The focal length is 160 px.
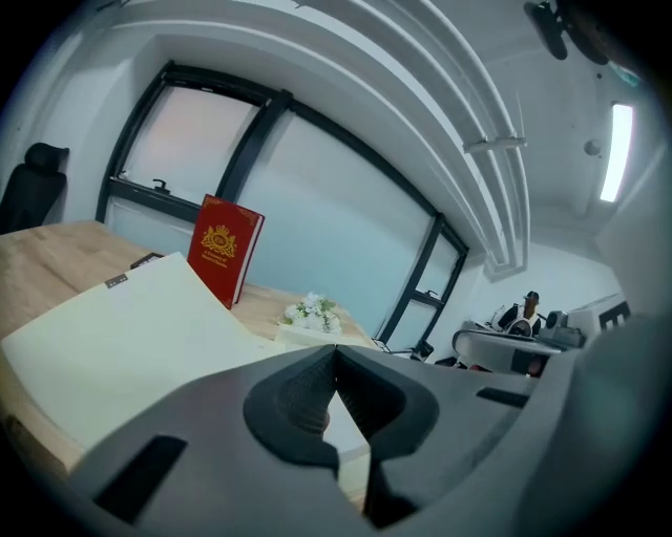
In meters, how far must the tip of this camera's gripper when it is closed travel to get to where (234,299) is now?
0.406

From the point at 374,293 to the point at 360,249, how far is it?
0.448m

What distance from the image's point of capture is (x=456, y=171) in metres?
0.990

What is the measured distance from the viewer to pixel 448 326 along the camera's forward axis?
176.5 cm

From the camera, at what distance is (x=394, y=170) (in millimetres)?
1096

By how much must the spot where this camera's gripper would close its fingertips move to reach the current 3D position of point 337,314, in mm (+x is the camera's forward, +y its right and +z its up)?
(574, 8, -147)

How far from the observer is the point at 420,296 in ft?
5.371

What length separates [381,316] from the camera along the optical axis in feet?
5.044

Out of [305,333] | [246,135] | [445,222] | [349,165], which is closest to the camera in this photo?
[305,333]

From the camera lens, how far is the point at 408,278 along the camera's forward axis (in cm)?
152.0

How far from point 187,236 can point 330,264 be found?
95.7 centimetres

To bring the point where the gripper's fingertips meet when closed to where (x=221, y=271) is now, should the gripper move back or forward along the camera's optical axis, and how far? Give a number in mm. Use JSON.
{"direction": "forward", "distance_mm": 254}

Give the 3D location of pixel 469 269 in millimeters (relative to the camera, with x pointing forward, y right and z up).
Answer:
(1740, 1806, -4)

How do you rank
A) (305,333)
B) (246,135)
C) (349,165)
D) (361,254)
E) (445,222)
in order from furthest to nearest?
(445,222), (361,254), (349,165), (246,135), (305,333)

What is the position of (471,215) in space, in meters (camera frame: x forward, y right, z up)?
(1.230, 1.354, 0.524)

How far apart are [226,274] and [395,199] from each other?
4.289ft

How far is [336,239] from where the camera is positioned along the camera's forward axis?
3.677 feet

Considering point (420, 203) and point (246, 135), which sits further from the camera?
point (420, 203)

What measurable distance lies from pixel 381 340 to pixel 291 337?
1484 millimetres

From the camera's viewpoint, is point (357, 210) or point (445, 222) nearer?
point (357, 210)

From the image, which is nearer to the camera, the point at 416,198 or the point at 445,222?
the point at 416,198

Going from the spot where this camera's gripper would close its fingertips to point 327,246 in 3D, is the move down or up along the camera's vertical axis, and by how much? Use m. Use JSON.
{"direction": "up", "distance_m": 0.207}

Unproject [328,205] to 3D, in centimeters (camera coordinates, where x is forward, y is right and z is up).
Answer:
(102.9, -3.9, 43.1)

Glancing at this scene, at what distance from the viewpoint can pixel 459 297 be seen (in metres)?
1.764

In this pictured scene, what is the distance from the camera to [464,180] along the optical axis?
3.396ft

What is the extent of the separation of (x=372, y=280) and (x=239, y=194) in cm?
116.6

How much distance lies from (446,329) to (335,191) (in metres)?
2.137
